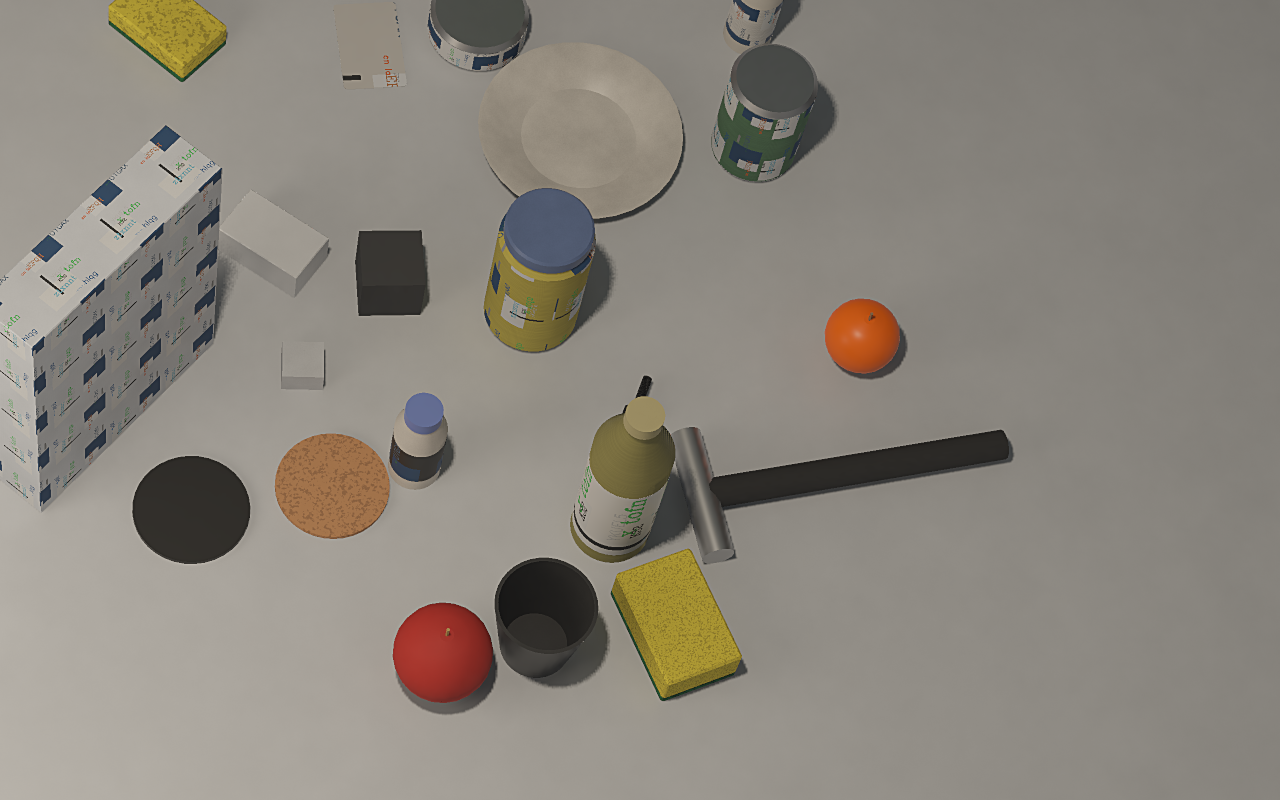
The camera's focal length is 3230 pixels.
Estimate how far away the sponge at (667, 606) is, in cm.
256.0
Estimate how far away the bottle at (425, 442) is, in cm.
254.7
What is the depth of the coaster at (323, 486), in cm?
257.8
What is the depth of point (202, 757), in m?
2.46
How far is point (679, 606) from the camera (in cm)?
253.3
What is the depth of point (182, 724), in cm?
247.0
